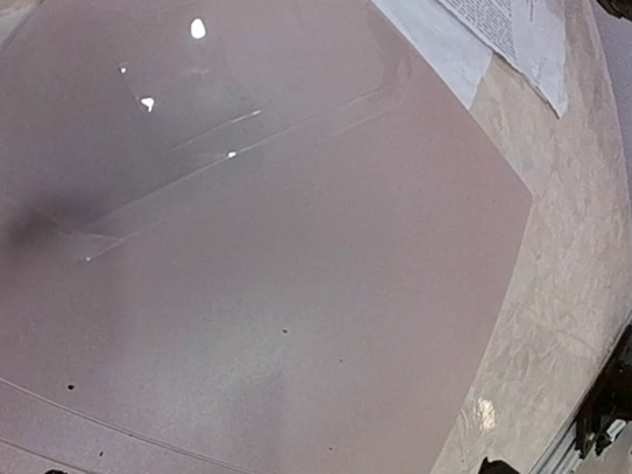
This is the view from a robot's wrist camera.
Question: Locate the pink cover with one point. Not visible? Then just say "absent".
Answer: (240,231)

